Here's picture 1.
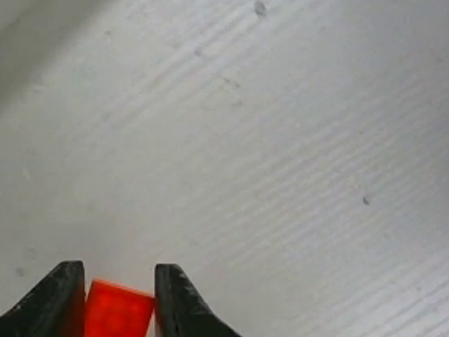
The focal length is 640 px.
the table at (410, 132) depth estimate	19 cm
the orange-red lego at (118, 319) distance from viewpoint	14 cm
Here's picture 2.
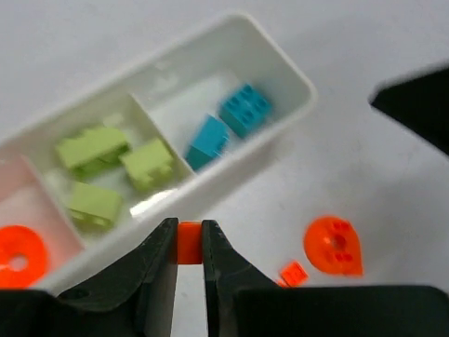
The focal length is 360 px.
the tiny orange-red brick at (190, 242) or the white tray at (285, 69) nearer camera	The tiny orange-red brick
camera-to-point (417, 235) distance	31 cm
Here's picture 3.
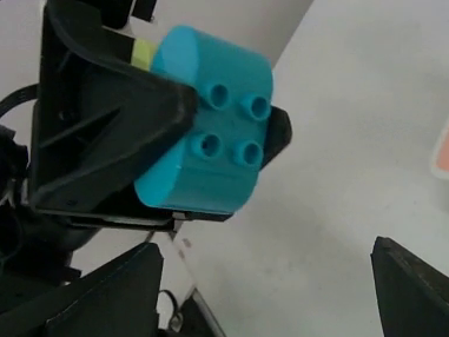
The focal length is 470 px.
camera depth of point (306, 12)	70 cm
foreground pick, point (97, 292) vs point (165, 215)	Point (97, 292)
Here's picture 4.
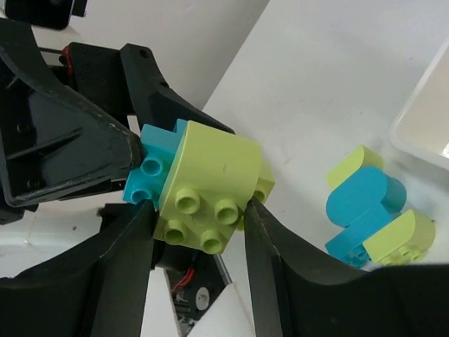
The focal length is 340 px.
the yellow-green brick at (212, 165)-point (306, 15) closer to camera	The yellow-green brick at (212, 165)
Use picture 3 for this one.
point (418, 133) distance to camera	41 cm
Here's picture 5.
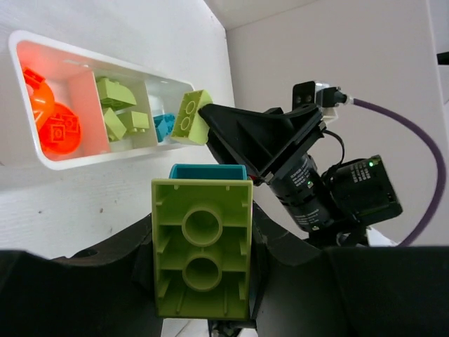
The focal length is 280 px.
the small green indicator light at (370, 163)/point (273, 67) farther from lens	Point (273, 67)
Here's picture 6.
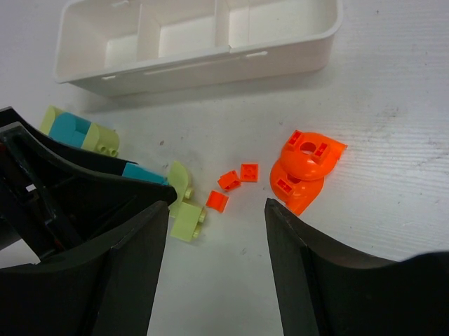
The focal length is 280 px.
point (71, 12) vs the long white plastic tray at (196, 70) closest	The long white plastic tray at (196, 70)
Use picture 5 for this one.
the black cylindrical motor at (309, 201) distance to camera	31 cm
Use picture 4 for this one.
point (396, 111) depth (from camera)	33 cm
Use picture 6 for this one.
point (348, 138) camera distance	24 cm
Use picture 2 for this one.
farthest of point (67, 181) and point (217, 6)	Point (217, 6)
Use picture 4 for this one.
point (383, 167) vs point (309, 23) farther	Point (309, 23)
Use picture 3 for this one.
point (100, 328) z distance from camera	10 cm
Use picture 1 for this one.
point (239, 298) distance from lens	19 cm
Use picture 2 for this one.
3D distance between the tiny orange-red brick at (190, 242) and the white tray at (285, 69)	19 cm
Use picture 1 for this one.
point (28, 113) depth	19 cm
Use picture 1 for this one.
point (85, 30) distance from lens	19 cm
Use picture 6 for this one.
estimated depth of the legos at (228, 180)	25 cm
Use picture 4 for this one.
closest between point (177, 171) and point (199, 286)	Point (177, 171)
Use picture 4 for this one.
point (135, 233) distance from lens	11 cm
